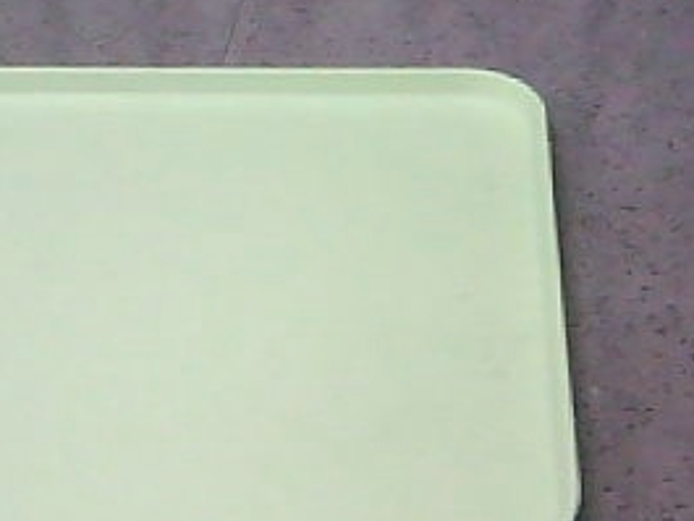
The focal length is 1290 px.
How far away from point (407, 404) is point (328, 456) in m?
0.033

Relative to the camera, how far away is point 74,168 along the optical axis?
0.514 metres

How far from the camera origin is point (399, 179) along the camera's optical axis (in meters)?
0.504

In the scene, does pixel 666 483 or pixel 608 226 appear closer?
pixel 666 483

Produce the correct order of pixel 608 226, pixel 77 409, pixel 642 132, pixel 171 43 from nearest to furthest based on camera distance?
pixel 77 409
pixel 608 226
pixel 642 132
pixel 171 43

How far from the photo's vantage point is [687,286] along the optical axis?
451 millimetres

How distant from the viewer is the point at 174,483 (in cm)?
38.8

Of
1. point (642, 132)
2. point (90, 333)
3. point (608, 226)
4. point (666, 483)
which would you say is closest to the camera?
point (666, 483)

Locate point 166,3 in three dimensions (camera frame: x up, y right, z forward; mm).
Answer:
(125, -88, 635)

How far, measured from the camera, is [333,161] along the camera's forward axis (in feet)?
1.695

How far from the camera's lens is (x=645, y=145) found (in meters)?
0.521

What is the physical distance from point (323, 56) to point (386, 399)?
224 millimetres

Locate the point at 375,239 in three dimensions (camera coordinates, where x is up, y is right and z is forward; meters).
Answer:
(0.008, 0.011, 0.476)

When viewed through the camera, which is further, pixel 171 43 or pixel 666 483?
pixel 171 43

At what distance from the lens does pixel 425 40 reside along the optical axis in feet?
1.953

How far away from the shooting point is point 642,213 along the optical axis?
0.486m

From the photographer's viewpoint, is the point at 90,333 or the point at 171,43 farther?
the point at 171,43

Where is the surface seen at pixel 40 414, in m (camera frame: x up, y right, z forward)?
(-0.049, -0.098, 0.413)

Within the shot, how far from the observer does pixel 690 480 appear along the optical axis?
38.4 cm

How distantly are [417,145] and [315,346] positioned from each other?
12.5 centimetres

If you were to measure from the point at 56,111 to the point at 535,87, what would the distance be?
0.205 m

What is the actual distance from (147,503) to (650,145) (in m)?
0.258
